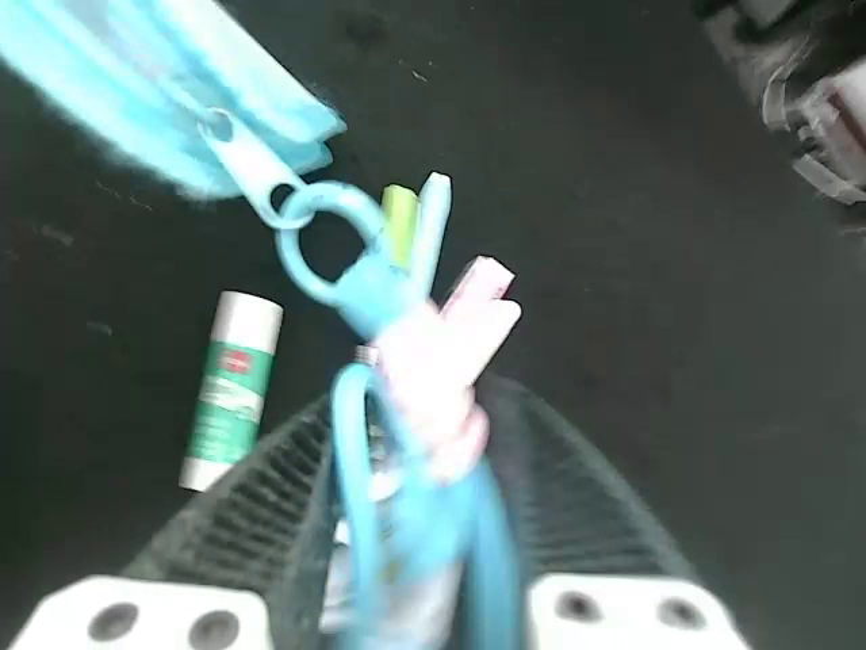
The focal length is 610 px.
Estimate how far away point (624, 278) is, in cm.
34.6
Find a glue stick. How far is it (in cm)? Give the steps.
Pixel: (230, 385)
Opposite edges: (201, 388), (265, 401)
Apparent size = sqrt((265 - 201)^2 + (401 - 388)^2) = 65 px
Physical size: about 2.8 cm
Depth = focal length * physical size / apparent size = 610 * 2.8 / 65 = 26.3 cm
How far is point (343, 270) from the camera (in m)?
0.29
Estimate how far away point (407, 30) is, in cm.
32.9
